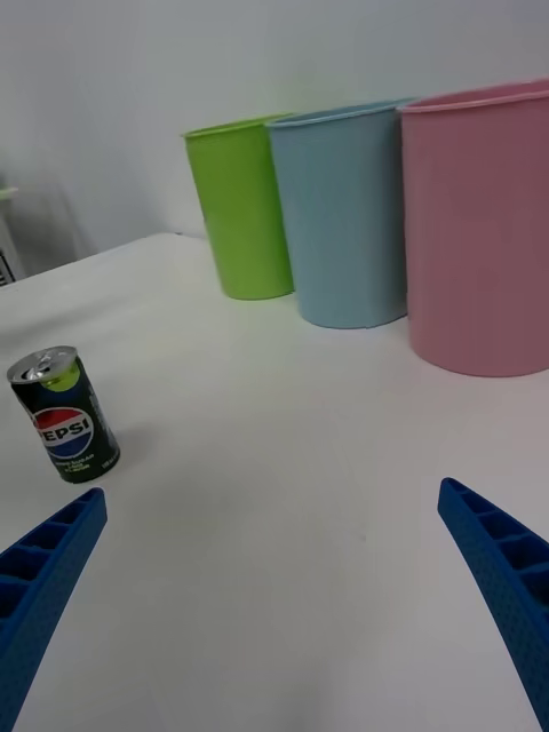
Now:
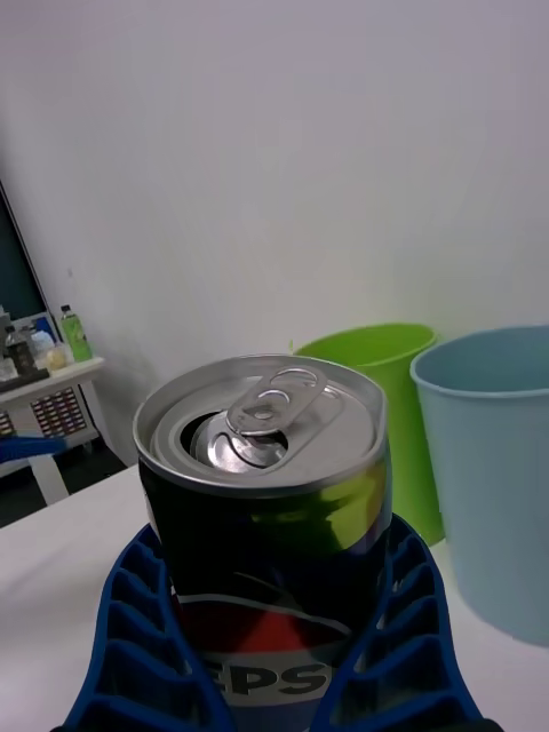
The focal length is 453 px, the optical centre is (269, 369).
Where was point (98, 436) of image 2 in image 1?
hidden
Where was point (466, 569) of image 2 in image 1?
[301, 286]
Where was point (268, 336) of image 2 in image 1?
[178, 148]
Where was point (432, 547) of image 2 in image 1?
[291, 295]
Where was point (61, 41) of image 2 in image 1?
out of view
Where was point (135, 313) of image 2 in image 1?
[50, 141]
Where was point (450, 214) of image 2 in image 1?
[319, 1]
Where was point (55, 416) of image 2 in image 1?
out of view
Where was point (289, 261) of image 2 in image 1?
[194, 62]
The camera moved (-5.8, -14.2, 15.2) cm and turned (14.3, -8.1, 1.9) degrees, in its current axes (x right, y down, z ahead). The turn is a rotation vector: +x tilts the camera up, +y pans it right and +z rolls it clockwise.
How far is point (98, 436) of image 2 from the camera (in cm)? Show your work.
In image 1: hidden, so can't triangulate
Estimated depth ≈ 313.3 cm
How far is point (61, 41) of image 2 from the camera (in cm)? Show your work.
In image 1: out of view, so can't triangulate
Estimated depth ≈ 113.2 cm
